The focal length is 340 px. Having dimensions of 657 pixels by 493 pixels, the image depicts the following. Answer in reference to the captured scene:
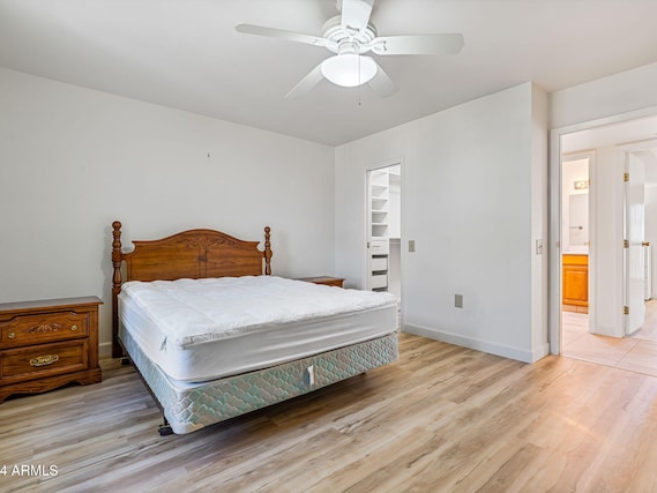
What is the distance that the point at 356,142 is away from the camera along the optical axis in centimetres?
483

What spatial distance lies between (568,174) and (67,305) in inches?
268

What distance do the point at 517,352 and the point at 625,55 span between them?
2.53 m

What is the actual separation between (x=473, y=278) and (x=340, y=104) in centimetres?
226

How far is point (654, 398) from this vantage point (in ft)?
7.31

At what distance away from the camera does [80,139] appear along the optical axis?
3275 millimetres

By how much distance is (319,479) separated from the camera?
1.56m

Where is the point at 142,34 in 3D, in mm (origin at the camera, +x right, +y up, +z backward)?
(-1265, 1452, -2387)

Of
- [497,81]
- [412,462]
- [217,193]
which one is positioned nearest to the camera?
[412,462]

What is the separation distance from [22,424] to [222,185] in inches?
108

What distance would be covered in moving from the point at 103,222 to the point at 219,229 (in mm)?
1141

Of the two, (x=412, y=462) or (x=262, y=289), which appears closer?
(x=412, y=462)

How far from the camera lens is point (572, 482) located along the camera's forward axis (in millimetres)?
1482

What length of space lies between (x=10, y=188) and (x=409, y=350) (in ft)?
12.5

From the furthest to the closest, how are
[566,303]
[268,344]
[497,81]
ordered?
[566,303]
[497,81]
[268,344]

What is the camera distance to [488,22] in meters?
2.14

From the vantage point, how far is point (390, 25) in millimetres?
2194

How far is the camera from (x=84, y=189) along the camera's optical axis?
3.29 meters

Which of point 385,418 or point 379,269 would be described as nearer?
point 385,418

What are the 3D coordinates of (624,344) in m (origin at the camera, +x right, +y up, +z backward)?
(3.09, -1.02, -3.41)

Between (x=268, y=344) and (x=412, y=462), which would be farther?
(x=268, y=344)

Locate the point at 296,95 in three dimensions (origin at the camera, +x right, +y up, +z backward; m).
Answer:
(-0.23, 1.11, -2.52)

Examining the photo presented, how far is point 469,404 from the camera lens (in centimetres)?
223
